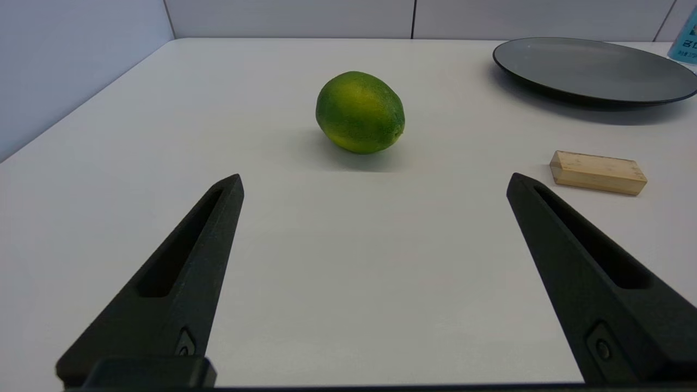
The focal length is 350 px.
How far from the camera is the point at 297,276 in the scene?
219mm

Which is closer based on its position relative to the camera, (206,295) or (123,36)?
(206,295)

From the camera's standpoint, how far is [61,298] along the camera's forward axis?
207mm

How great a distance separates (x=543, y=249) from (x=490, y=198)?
18.4 cm

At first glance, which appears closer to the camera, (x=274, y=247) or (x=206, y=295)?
(x=206, y=295)

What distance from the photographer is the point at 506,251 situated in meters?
0.23

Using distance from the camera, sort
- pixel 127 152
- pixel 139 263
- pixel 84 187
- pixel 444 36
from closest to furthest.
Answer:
pixel 139 263 < pixel 84 187 < pixel 127 152 < pixel 444 36

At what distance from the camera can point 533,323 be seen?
0.19 meters

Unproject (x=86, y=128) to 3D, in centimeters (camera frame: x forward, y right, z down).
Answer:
(36.3, -27.9, -7.6)

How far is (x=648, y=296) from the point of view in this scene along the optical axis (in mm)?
71

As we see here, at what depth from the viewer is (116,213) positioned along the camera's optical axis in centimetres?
26.4

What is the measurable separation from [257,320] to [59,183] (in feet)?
0.75

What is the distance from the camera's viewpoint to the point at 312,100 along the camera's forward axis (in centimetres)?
41.0

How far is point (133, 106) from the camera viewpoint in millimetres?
401

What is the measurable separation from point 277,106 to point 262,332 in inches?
10.98

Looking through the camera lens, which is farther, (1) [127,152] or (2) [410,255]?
(1) [127,152]

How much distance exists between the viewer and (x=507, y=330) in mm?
191

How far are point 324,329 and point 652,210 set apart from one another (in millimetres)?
261

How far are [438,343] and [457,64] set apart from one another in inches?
16.91

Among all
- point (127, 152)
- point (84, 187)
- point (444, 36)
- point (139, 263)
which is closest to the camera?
point (139, 263)

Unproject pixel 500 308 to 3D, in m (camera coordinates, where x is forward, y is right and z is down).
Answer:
(0.201, 0.084, 0.062)

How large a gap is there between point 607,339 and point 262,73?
1.594 feet

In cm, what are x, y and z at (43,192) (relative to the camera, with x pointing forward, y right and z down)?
(28.2, -25.2, -0.7)
